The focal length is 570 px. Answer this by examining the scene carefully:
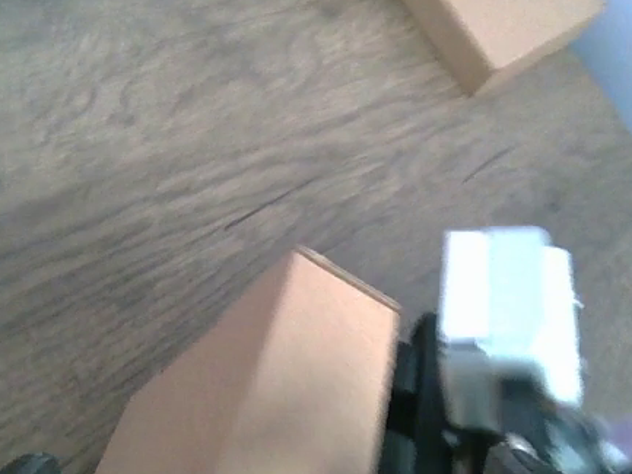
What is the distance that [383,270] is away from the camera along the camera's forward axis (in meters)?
0.348

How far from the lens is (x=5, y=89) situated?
273mm

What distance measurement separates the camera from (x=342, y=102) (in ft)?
1.267

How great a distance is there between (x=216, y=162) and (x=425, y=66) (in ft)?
0.675

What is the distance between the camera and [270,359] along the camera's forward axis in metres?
0.111

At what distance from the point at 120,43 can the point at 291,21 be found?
12.4 cm

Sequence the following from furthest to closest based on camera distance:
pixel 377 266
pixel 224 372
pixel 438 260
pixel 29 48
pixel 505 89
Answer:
pixel 505 89
pixel 438 260
pixel 377 266
pixel 29 48
pixel 224 372

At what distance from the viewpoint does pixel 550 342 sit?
126 millimetres

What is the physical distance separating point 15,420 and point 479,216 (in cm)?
31.6

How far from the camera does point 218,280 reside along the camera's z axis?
29.0cm

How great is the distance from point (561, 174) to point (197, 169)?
0.311 metres

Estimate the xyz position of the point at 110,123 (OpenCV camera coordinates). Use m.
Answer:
(-0.107, -0.059, 0.295)

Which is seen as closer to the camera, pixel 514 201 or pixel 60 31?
pixel 60 31

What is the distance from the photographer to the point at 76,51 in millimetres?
302

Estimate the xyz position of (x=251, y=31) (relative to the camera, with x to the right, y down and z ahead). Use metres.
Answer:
(-0.041, -0.130, 0.371)

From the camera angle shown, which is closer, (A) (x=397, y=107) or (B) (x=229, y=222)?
(B) (x=229, y=222)

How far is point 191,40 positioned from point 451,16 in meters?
0.200

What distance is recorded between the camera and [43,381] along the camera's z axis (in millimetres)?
230

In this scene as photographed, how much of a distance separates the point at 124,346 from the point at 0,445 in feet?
0.213

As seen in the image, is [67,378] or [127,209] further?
[127,209]

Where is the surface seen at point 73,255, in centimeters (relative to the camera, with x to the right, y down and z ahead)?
(-11.3, 0.9, 25.8)

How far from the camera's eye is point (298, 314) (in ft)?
0.392

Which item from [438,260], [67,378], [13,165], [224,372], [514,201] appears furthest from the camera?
[514,201]
